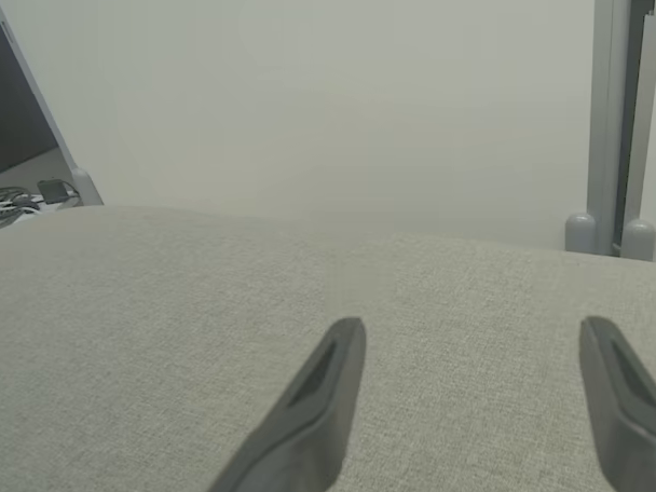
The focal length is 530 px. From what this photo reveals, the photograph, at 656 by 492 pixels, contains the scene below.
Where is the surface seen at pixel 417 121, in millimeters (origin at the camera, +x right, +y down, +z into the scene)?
(115, -162, 700)

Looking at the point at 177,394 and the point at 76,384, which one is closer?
the point at 177,394

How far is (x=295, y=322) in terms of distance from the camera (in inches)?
12.65

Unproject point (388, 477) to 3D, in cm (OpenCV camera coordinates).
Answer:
(2.3, 9.2, 20.6)

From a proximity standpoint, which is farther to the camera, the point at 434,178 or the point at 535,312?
the point at 434,178

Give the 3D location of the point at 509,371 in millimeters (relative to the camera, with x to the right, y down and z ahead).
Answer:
(85, 60, 242)

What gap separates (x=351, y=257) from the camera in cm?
38.7

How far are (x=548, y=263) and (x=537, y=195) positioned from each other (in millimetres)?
343

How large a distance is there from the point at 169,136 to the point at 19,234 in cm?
45.1

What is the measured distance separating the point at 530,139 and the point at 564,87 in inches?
2.95

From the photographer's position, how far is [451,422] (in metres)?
0.223

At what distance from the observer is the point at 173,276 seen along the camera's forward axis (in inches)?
16.16

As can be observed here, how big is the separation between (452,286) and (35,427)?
227mm

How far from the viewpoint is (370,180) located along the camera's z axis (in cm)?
79.4

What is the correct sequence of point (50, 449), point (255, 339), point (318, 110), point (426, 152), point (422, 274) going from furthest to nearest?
point (318, 110), point (426, 152), point (422, 274), point (255, 339), point (50, 449)

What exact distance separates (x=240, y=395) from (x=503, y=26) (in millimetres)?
496

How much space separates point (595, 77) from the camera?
545 mm

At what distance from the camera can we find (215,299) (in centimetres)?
36.6

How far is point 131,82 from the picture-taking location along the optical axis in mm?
971

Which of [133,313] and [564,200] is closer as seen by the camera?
[133,313]

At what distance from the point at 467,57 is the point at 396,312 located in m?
0.422

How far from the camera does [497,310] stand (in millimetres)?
290

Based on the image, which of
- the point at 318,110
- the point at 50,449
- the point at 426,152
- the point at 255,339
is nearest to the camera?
the point at 50,449
